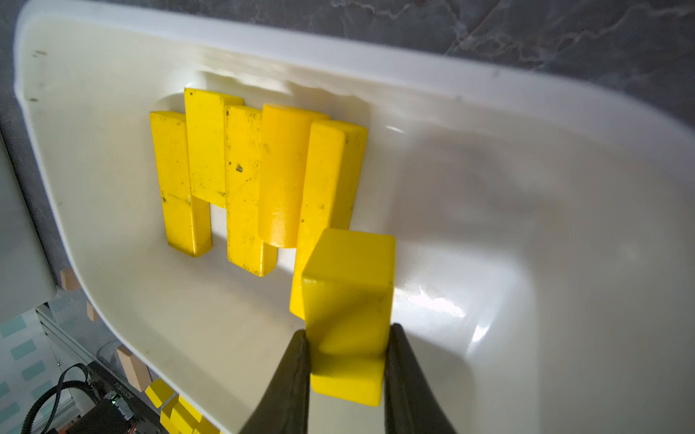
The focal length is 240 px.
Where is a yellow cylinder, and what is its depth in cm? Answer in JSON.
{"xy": [286, 121], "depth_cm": 9.8}
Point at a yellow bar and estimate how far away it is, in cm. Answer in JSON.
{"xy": [186, 211], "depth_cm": 16.2}
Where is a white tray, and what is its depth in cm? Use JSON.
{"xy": [527, 181], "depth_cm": 9.6}
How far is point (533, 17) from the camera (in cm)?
8.3
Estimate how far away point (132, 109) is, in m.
0.145
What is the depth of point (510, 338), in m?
0.117
